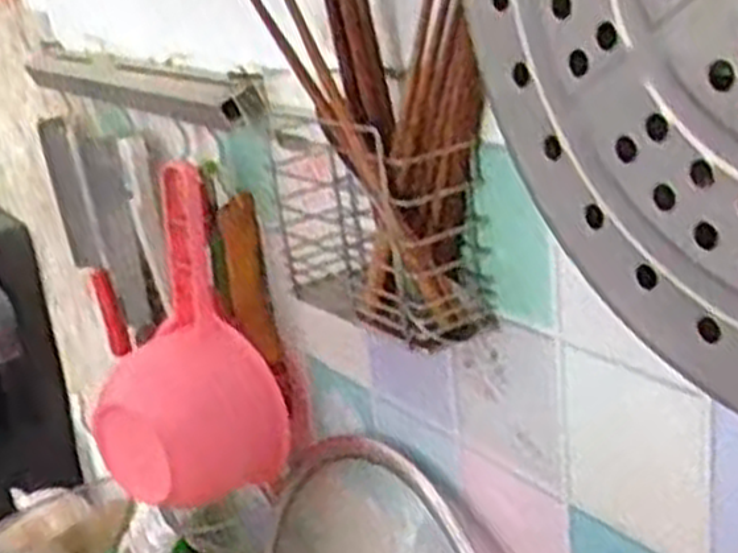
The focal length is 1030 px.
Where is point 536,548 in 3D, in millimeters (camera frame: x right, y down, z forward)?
(100, 162, 609)

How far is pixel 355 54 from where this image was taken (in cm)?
56.7

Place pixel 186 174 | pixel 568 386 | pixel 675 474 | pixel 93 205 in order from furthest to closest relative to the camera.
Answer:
1. pixel 93 205
2. pixel 186 174
3. pixel 568 386
4. pixel 675 474

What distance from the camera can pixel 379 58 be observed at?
590mm

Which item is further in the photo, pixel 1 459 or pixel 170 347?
pixel 1 459

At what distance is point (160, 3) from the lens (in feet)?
2.875

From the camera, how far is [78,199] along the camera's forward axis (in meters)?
1.099

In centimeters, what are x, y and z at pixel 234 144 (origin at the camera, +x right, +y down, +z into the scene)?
(-10.3, -10.1, 79.3)

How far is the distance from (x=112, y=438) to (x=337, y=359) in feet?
0.609

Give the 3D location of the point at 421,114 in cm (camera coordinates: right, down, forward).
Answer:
(2.8, -8.7, 55.2)

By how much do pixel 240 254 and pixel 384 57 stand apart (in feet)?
0.871

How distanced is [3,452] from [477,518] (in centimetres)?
101.5

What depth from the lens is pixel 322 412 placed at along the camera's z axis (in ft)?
2.631

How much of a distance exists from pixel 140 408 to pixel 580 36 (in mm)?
525

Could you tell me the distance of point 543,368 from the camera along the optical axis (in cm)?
55.4

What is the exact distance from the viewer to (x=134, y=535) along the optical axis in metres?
1.075

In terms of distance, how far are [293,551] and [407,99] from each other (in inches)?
16.42

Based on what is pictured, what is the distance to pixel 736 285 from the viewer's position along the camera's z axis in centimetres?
29.1

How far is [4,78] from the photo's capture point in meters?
1.327

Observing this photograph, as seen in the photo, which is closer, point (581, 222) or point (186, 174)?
point (581, 222)

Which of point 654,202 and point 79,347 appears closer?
point 654,202

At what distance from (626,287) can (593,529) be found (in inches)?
10.48

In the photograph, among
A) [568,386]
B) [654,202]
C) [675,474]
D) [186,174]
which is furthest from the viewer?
[186,174]
